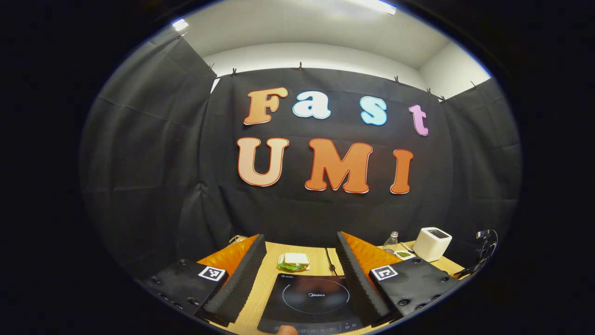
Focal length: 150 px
- point (284, 126) distance to camera (millimeters): 820
- point (357, 177) observed depth (millimeters): 756
- point (269, 85) vs point (221, 261) nearer: point (221, 261)
